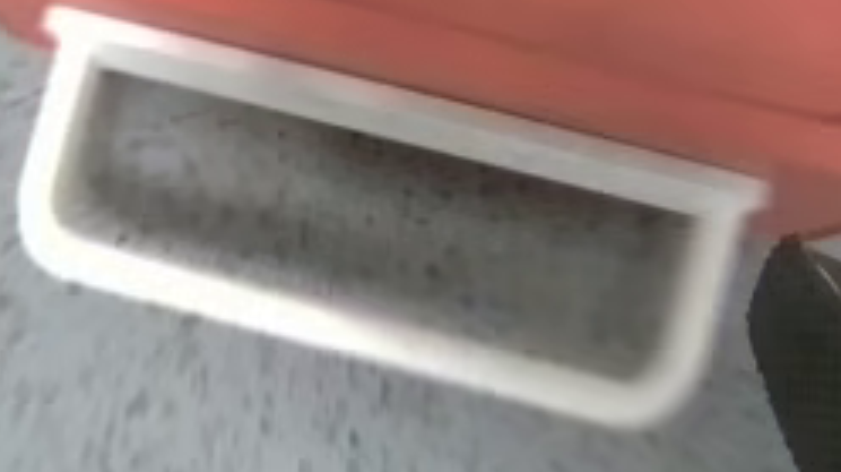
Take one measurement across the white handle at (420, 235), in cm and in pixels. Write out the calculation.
True span ~ 14.9 cm
Edge pixels: (34, 137), (717, 311)
Span in pixels = sqrt((717 - 34)**2 + (311 - 137)**2) = 705 px
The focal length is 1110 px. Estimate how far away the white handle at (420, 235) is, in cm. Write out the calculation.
Distance from the camera = focal length * true span / span in pixels = 1110 * 14.9 / 705 = 23.5 cm
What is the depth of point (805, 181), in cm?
20.2
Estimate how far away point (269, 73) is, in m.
0.223
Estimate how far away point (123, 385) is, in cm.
28.1
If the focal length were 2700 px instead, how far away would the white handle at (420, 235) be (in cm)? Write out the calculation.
Distance from the camera = focal length * true span / span in pixels = 2700 * 14.9 / 705 = 57.1 cm
